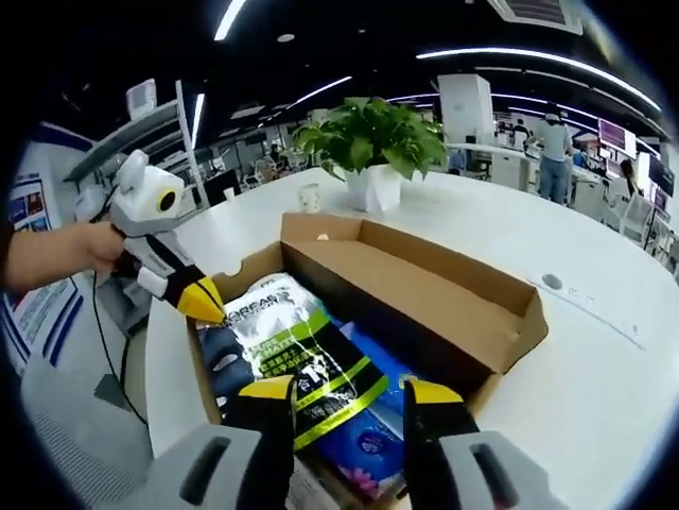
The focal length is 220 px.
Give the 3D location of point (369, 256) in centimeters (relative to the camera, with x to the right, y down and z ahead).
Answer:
(2.8, -2.6, 30.7)

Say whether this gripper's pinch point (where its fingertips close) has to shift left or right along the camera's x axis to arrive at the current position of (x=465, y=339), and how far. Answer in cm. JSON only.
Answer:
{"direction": "right", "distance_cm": 6.8}

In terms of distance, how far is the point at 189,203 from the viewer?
1.617 metres

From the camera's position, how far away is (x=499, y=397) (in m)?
0.157

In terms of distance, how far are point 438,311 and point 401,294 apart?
0.118ft

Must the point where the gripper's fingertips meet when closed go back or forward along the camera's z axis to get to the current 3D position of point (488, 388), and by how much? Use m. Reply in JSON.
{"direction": "back", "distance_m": 0.032}

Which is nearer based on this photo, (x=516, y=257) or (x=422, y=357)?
(x=422, y=357)

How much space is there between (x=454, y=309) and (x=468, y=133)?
5.277 meters

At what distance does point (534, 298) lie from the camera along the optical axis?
7.15 inches

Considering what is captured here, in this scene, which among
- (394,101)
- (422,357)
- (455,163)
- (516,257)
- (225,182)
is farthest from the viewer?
(394,101)

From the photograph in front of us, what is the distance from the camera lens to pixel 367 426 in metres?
0.120

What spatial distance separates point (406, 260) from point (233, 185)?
2.536 meters

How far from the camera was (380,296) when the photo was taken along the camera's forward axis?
176 mm

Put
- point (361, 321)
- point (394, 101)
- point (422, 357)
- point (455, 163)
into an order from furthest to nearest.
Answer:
point (394, 101), point (455, 163), point (361, 321), point (422, 357)

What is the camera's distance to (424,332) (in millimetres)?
144

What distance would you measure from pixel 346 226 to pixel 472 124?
5.132 meters

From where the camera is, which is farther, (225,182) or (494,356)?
(225,182)

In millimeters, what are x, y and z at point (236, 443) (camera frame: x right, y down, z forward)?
(-35, 52, 48)

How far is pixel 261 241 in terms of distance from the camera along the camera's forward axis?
542 mm

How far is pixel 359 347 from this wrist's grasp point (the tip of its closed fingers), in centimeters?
5.2

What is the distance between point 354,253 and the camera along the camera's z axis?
0.305 meters

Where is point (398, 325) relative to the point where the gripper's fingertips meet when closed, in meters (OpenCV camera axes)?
(0.026, -0.018, 0.037)

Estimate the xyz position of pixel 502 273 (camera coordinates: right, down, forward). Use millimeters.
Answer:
(182, -3, 222)

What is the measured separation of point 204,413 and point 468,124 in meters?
5.508

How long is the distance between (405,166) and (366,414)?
48.6 centimetres

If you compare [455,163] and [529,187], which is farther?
[455,163]

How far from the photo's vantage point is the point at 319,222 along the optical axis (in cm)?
33.4
